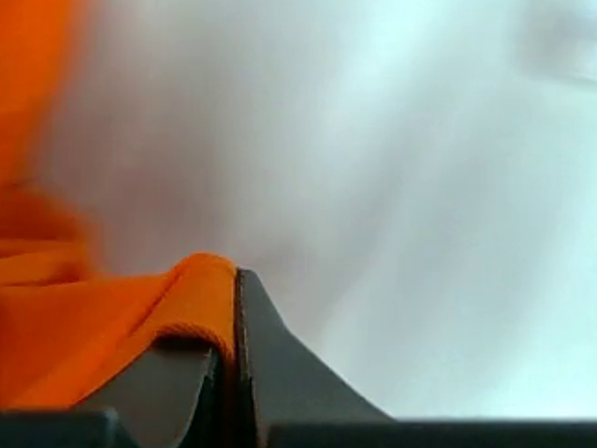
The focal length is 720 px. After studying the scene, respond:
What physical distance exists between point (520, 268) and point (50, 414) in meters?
0.258

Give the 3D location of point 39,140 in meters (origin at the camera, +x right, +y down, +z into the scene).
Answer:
(-0.110, -0.035, 0.296)

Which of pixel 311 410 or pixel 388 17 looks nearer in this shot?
pixel 311 410

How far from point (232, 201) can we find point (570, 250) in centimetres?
12.9

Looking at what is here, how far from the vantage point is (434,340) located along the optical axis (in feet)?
0.900

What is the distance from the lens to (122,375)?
0.092 metres

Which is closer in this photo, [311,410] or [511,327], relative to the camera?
[311,410]

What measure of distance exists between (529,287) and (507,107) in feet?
0.226

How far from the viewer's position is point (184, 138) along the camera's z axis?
291mm

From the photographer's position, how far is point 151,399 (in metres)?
0.084

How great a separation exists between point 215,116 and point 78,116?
6.0cm

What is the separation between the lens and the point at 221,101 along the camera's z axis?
29.2 centimetres

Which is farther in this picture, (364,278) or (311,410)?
(364,278)

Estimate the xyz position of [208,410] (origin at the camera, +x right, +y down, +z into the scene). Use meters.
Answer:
(-0.010, 0.021, 0.081)

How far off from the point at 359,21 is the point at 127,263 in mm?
135

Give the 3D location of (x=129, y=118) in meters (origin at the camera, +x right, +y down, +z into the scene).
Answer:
(-0.071, -0.044, 0.294)

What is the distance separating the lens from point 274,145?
0.288 meters

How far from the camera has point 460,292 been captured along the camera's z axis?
275mm

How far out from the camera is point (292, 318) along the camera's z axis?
280mm

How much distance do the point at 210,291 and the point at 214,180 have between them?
0.157 metres

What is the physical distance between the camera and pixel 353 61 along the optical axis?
0.288 meters
